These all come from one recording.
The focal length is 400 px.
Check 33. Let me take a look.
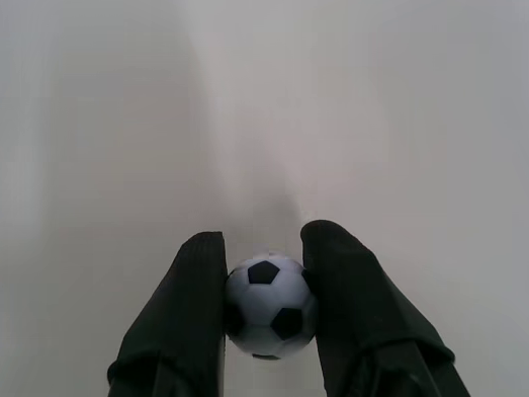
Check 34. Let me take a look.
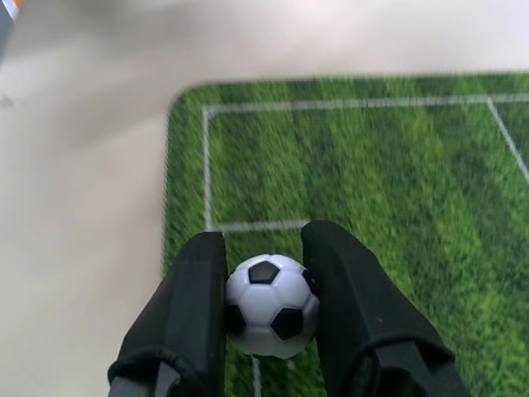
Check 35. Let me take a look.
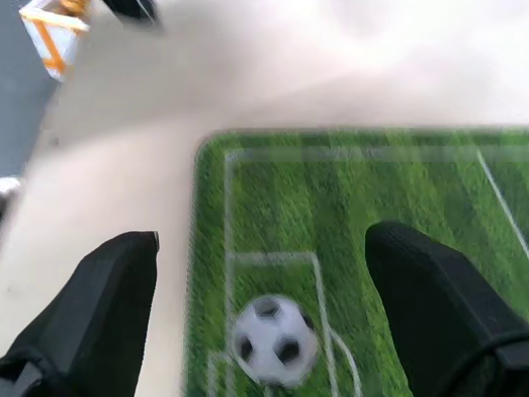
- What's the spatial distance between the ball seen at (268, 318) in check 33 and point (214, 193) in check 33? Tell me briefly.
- Close to 5.7 cm.
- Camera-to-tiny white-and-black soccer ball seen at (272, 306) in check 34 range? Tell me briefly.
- 7.8 cm or so.
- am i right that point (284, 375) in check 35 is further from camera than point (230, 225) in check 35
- no
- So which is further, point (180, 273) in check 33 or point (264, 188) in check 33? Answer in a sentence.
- Point (264, 188) in check 33 is further away.
